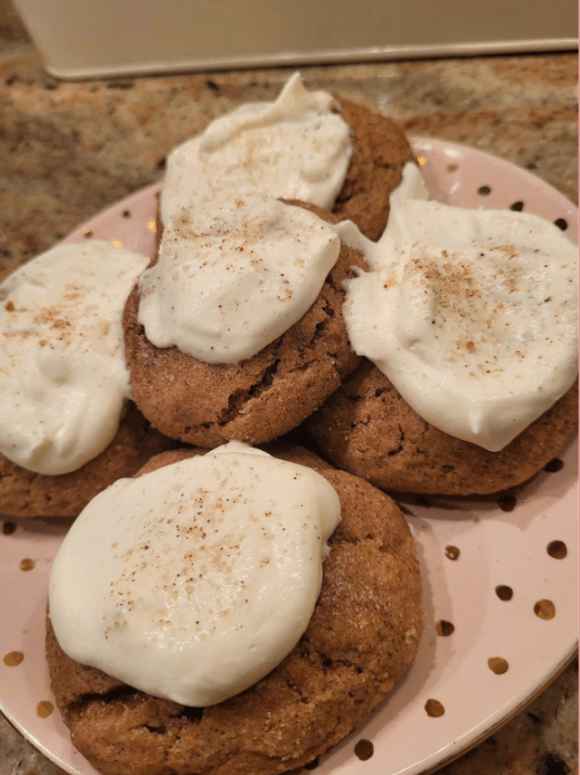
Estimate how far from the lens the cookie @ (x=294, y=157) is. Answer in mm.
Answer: Its depth is about 257 millimetres.
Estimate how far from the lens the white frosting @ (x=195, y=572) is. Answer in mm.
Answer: Its depth is about 197 millimetres.
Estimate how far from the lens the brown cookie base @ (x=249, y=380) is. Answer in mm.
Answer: Its depth is about 221 millimetres.
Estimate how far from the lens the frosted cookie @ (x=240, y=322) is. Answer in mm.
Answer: Its depth is about 217 millimetres.
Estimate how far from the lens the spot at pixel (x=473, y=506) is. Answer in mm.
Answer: Its depth is about 228 millimetres.
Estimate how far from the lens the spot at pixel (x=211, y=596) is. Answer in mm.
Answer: Its depth is about 194 millimetres.
